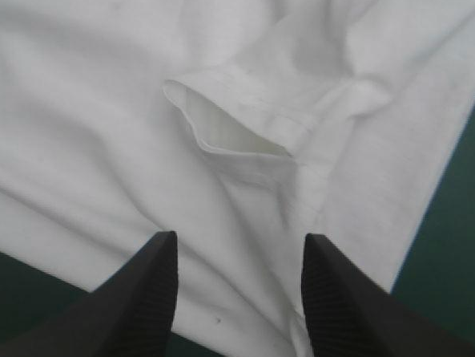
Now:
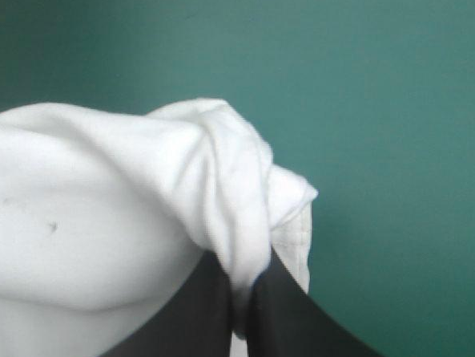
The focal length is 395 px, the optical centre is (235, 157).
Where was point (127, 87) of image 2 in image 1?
out of view
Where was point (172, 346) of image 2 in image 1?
on the gripper
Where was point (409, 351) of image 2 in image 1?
out of view
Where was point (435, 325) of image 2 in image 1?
out of view
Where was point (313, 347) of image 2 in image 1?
on the gripper
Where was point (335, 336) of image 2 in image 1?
on the gripper
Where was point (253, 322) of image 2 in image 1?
on the gripper
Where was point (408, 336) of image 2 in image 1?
out of view
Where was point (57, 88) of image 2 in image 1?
out of view
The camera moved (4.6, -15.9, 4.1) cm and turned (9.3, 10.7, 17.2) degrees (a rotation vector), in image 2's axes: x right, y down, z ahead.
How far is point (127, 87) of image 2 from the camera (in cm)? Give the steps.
Match in image 1: out of view, so can't triangulate
Depth by eye ≈ 17.3 cm
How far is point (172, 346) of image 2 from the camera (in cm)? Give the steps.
Match in image 1: it moves with the camera, so can't triangulate
Depth by eye ≈ 6.4 cm
